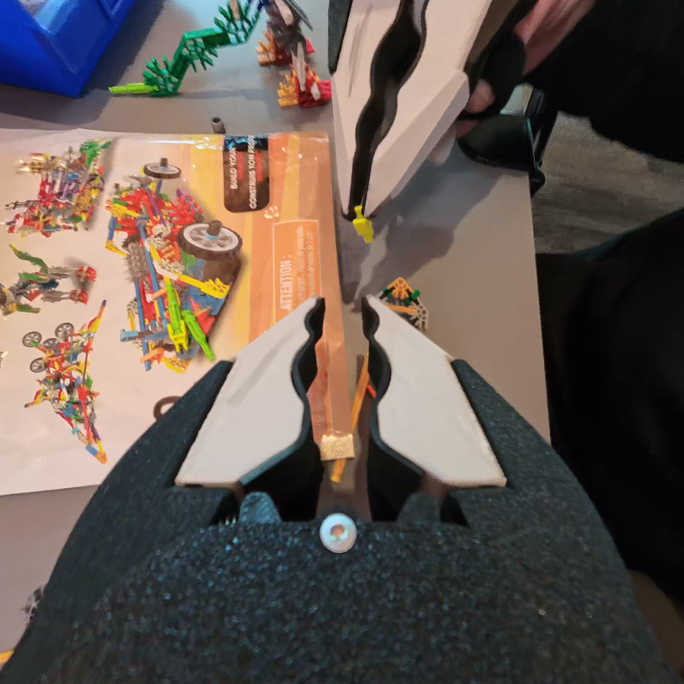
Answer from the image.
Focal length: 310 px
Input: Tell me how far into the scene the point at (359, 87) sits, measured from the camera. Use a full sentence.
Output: Seen from the camera, the point at (359, 87) lies at a depth of 135mm.
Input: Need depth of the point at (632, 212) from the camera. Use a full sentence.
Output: The z-distance from the camera to the point at (632, 212) is 1193mm.
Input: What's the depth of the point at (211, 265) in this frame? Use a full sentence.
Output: Judging by eye, the point at (211, 265) is 213mm from the camera.
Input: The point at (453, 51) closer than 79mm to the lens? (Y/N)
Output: N
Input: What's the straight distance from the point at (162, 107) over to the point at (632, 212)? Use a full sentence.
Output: Taking depth into account, the point at (162, 107) and the point at (632, 212) are 1620mm apart.
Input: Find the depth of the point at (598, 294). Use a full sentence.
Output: From the lens, the point at (598, 294) is about 271mm away.
